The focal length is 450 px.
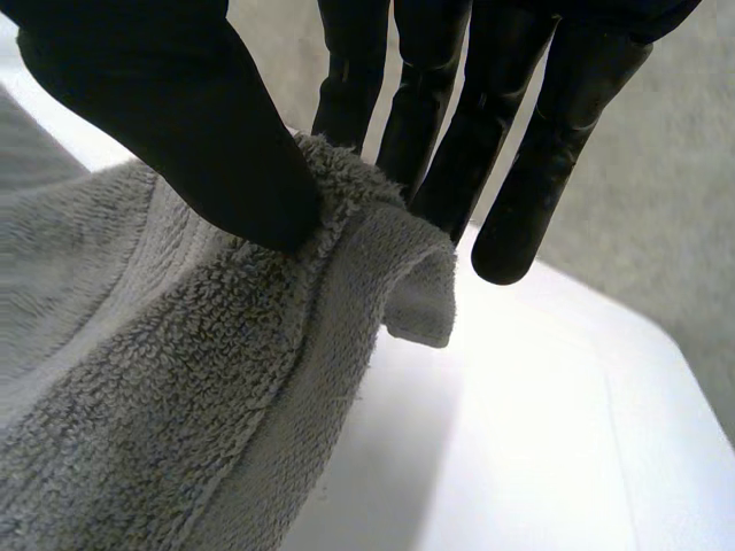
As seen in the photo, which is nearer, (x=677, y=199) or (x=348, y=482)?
(x=348, y=482)

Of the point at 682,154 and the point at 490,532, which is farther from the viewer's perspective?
the point at 682,154

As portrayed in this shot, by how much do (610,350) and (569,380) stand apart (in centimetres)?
11.9

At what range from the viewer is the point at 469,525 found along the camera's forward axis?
0.222 m

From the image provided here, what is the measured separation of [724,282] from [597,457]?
0.407 meters

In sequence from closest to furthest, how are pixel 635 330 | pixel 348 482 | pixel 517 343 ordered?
pixel 348 482, pixel 517 343, pixel 635 330

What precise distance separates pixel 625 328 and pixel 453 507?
0.405 meters

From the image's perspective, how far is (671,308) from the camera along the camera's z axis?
0.592 m

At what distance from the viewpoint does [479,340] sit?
1.227 ft

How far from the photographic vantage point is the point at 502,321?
1.375 feet

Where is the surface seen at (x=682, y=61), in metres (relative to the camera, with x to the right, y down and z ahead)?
(0.357, -0.235, 0.501)

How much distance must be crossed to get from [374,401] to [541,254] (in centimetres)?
44.7

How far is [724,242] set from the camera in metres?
0.546

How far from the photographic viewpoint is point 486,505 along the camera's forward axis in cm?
23.5

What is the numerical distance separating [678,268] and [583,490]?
0.428m

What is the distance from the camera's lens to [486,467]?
0.844 ft

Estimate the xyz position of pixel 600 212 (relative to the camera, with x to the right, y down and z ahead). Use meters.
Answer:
(0.308, -0.077, 0.585)

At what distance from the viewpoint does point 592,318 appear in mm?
515

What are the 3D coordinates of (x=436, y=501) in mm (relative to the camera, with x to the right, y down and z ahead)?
(37, 116, 228)

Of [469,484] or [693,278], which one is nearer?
[469,484]

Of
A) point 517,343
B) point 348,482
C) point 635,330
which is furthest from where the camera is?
point 635,330

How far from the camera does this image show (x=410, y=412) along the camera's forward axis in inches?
10.77

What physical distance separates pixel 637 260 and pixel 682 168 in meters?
0.123
